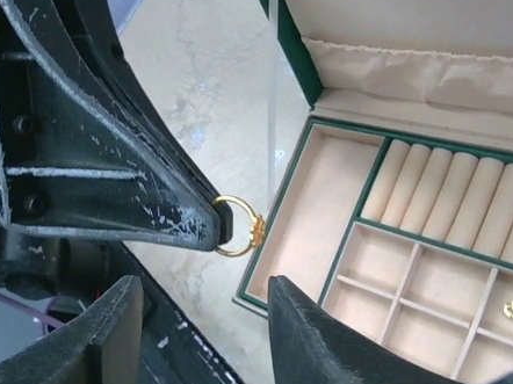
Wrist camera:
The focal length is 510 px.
Would nudging the box lid a little to the right in the camera's view make the gap between the box lid and the gripper larger or smaller?
Options: larger | smaller
=> larger
Sharing only one half of the picture, left or right, which half would mostly leave out the box lid?
Options: left | right
=> left
